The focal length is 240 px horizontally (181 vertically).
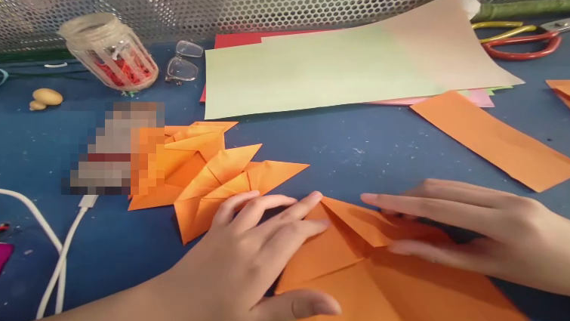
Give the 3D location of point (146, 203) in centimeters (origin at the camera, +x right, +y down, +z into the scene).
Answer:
(-13.8, 5.7, 23.2)

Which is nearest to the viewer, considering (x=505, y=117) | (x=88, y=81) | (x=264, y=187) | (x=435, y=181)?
(x=435, y=181)

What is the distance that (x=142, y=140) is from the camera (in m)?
0.24

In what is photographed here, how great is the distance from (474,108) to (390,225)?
21.4cm

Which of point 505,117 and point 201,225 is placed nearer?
point 201,225

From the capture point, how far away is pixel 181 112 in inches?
11.70

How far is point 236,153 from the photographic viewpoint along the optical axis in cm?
24.4

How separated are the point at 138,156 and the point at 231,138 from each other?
0.345ft

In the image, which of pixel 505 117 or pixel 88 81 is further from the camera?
pixel 88 81

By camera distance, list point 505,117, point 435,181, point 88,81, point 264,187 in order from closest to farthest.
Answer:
point 435,181, point 264,187, point 505,117, point 88,81

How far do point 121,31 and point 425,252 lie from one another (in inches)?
16.17

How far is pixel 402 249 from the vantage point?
0.650ft

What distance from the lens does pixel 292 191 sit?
24.4cm

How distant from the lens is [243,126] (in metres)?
0.29

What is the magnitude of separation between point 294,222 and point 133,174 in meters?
0.18

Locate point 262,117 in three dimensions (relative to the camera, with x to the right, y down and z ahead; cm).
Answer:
(-3.0, -7.2, 29.6)

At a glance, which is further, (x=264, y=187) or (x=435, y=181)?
(x=264, y=187)

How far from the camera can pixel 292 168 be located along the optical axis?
25.0 centimetres

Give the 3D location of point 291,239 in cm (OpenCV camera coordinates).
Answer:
(0.3, 7.1, 18.2)

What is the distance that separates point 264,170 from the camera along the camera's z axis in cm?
23.4

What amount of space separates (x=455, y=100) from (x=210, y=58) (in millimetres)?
348

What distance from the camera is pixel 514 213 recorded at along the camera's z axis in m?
0.17

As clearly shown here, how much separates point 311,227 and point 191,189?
11.1 centimetres
